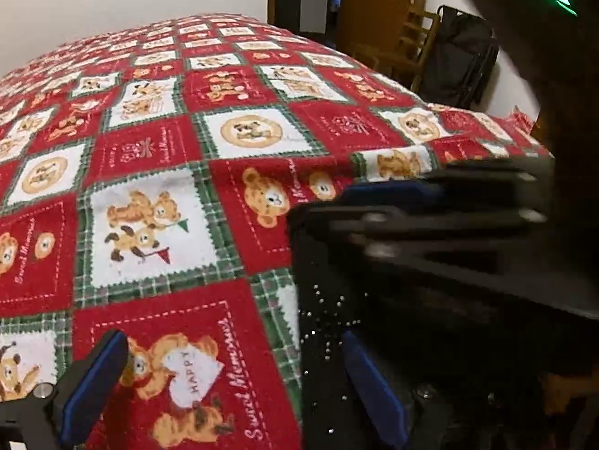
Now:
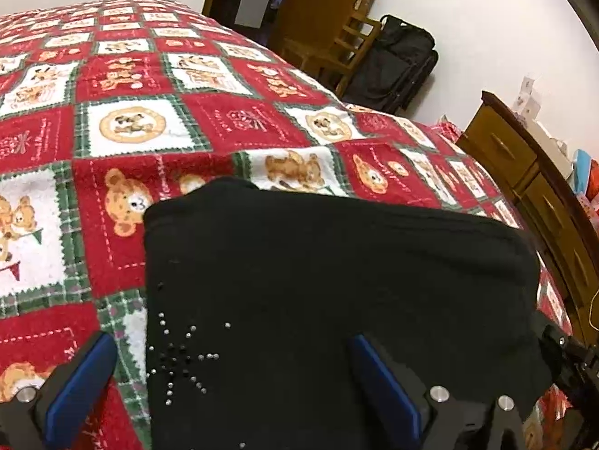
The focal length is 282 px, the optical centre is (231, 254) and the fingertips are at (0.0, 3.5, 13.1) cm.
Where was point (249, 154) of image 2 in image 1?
[363, 154]
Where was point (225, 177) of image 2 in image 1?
[348, 175]
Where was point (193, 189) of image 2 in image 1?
[321, 186]
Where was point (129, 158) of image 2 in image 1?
[260, 159]
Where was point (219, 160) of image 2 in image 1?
[342, 161]
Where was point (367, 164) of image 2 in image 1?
[457, 159]
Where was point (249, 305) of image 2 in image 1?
[389, 277]
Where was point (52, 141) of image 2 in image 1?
[178, 146]
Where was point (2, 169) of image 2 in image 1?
[131, 170]
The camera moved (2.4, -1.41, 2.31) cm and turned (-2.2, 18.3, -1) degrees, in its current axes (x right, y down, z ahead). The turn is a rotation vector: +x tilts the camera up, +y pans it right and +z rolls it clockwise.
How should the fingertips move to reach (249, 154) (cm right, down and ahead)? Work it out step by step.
Match in image 1: (363, 154)
Lens distortion: too large to triangulate
Depth ≈ 17.3 cm
Right of the camera ≈ 1.2 cm
Down from the camera ≈ -6.5 cm
From the fingertips = (right, down, depth) - fingertips = (1.2, -6.5, 17.3) - (0.0, 3.5, 13.1) = (1.2, -10.0, 4.2) cm
Between the fingers? no
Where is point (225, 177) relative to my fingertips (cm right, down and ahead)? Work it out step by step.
Match in image 1: (348, 175)
Lens distortion: too large to triangulate
Depth ≈ 15.0 cm
Right of the camera = (x - centre x) · depth / focal length = (225 - 231) · 15.0 / 282 = -0.3 cm
Down from the camera = (y - centre y) · depth / focal length = (177 - 254) · 15.0 / 282 = -4.1 cm
From the fingertips = (right, down, depth) - fingertips = (-0.3, -4.1, 15.0) - (0.0, 3.5, 13.1) = (-0.3, -7.6, 1.9) cm
Between the fingers? no
